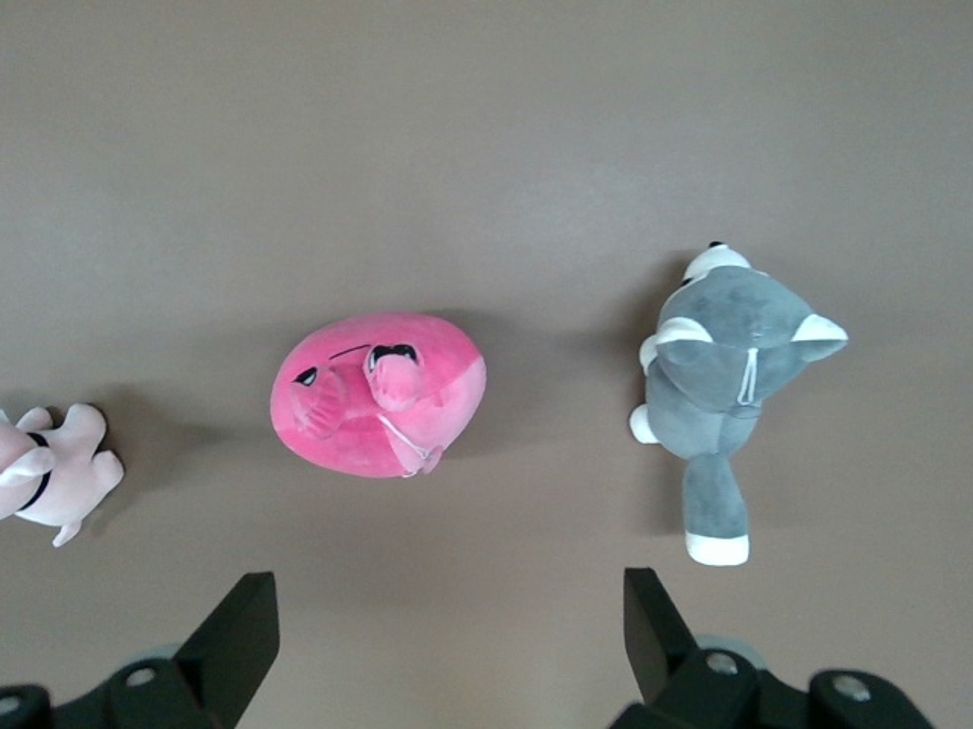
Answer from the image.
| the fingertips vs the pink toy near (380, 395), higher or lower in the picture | Lower. |
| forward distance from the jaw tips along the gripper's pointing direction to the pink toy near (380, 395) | 0.253 meters. |
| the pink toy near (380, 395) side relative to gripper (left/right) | Left. |
